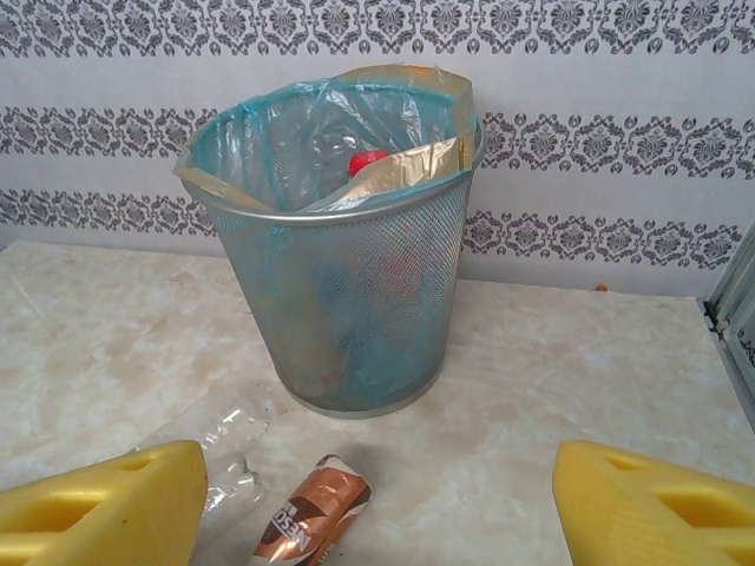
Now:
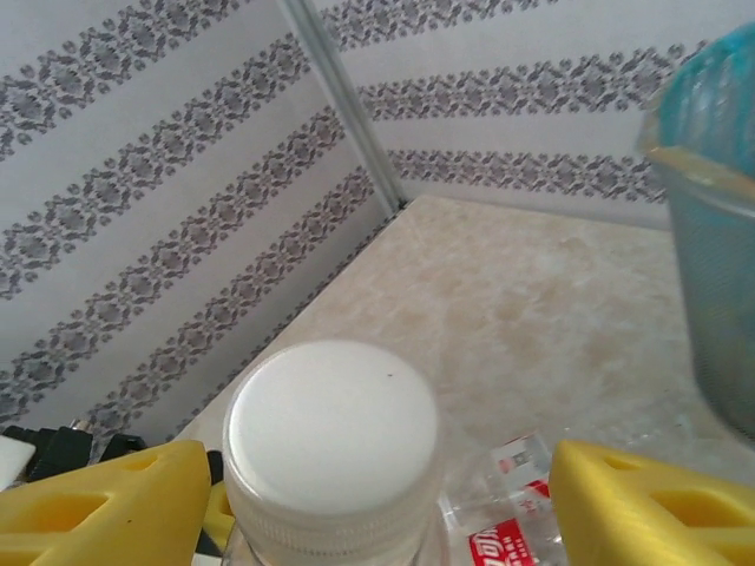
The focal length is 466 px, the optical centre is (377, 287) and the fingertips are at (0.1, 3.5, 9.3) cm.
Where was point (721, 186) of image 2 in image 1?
[229, 198]
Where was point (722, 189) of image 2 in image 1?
[229, 200]
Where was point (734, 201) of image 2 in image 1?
[237, 207]
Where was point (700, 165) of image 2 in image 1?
[211, 181]
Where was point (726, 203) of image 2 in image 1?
[231, 208]
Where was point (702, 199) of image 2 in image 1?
[218, 208]
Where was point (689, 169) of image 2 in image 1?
[203, 183]
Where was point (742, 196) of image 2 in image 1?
[242, 204]
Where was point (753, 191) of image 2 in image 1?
[248, 201]
